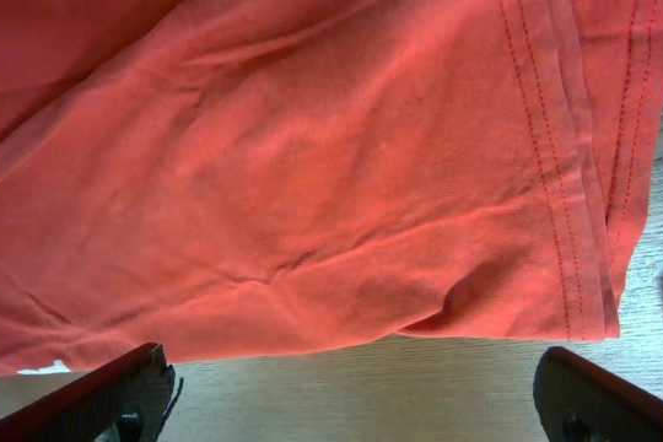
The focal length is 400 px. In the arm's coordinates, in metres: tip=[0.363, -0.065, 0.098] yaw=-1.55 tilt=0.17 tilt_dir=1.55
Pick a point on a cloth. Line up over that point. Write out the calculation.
Cloth: pixel (278, 177)
Spot straight below the gripper: (392, 203)
Error right in the image ≈ -0.056 m
Error up in the image ≈ 0.009 m
Image right, in the arm's axes = (cos(yaw), sin(yaw)) = (cos(-1.55), sin(-1.55)) = (0.021, -1.000)
Image up, in the arm's axes = (-sin(yaw), cos(yaw)) = (1.000, 0.021)
Move = error right · image right + error up · image up = -0.056 · (0.021, -1.000) + 0.009 · (1.000, 0.021) = (0.008, 0.056) m
Target = tip + move = (0.363, -0.065) + (0.008, 0.056) = (0.371, -0.009) m
Distance to move = √(0.008² + 0.056²) = 0.057 m
Lined up to begin with (within 0.02 m)? 0.057 ≥ 0.02, so no
